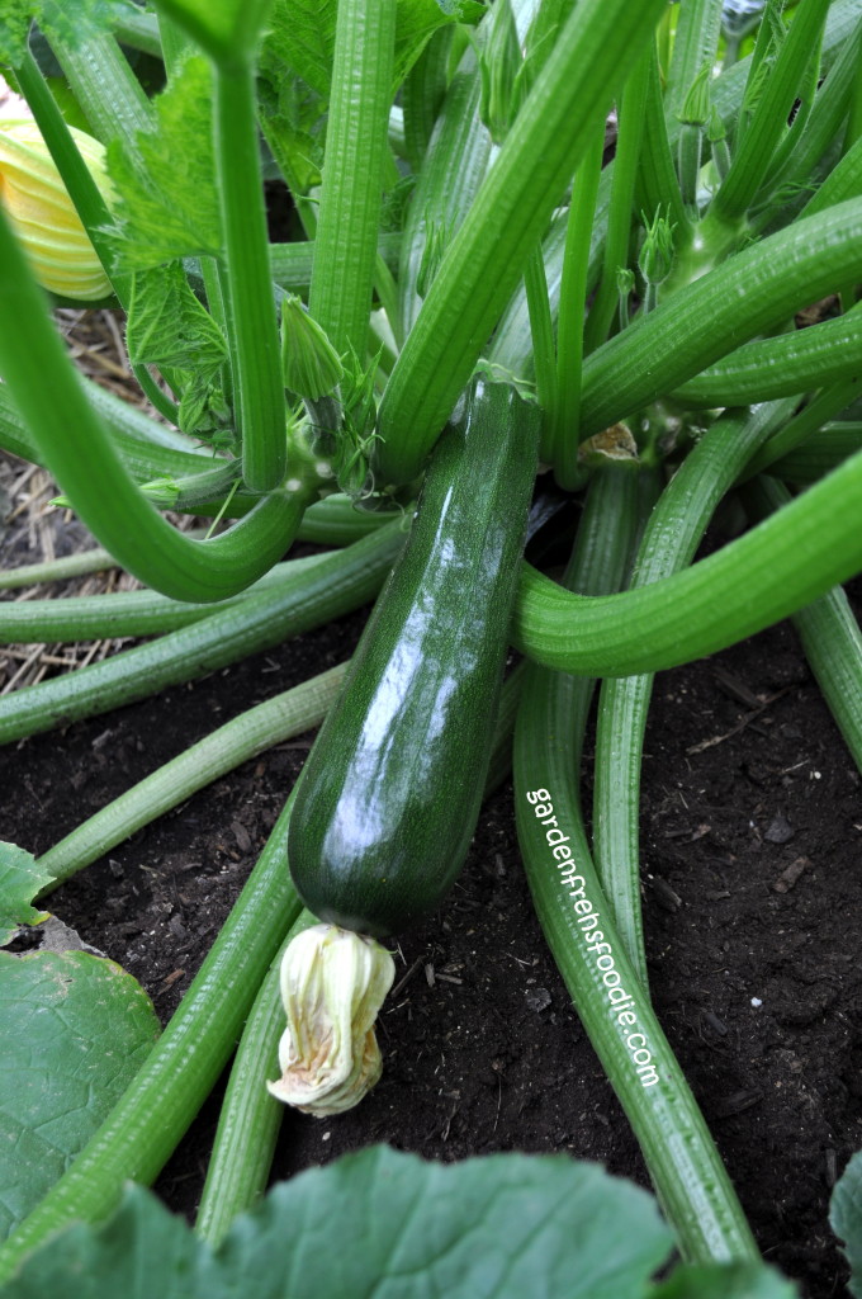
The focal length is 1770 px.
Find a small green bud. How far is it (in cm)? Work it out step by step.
Position in the image: (307, 353)
Edge pixels: (288, 293), (321, 396)
Span in the image = sqrt((321 - 288)**2 + (396 - 293)**2) = 108 px
True span ~ 3.6 cm
Depth = focal length * true span / span in the image = 1770 * 3.6 / 108 = 59.0 cm
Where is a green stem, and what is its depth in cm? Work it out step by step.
Position in the image: (612, 983)
Edge pixels: (530, 671), (711, 1259)
Span in the image = sqrt((711 - 530)**2 + (1259 - 671)**2) = 615 px
True span ~ 21.5 cm
Depth = focal length * true span / span in the image = 1770 * 21.5 / 615 = 61.9 cm
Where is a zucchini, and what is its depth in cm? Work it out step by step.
Position in the image: (421, 688)
Edge pixels: (351, 925), (506, 387)
Span in the image = sqrt((506 - 351)**2 + (925 - 387)**2) = 560 px
True span ~ 19.6 cm
Depth = focal length * true span / span in the image = 1770 * 19.6 / 560 = 62.0 cm
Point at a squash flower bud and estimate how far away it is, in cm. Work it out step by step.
Position in the image: (331, 1019)
Edge pixels: (318, 1118), (341, 929)
Span in the image = sqrt((341 - 318)**2 + (1118 - 929)**2) = 190 px
True span ~ 6.4 cm
Depth = focal length * true span / span in the image = 1770 * 6.4 / 190 = 59.6 cm
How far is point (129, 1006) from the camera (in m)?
0.669
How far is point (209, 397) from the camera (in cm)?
62.7
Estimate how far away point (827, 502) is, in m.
0.476
